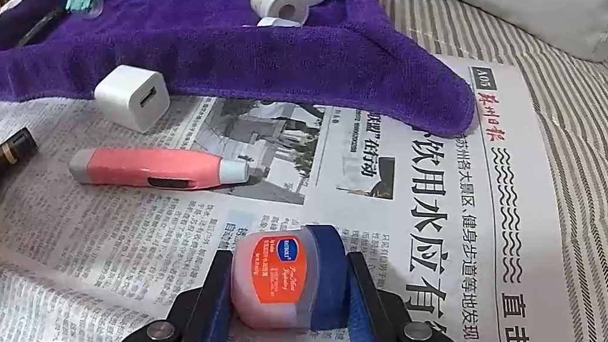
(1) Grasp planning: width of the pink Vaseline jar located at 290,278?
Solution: ~3.4 cm
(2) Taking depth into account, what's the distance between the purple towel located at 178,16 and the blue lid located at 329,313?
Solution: ~24.2 cm
